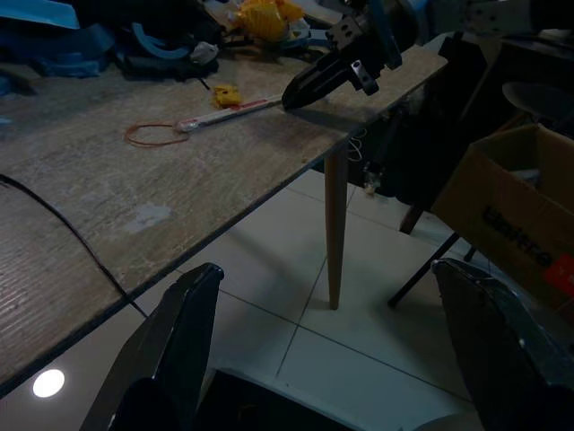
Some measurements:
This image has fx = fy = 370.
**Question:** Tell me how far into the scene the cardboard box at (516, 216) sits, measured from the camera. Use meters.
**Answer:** About 0.733 m

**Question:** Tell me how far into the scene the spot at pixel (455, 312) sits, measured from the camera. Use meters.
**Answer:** About 0.093 m

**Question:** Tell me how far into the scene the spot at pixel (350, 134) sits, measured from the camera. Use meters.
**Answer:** About 0.365 m

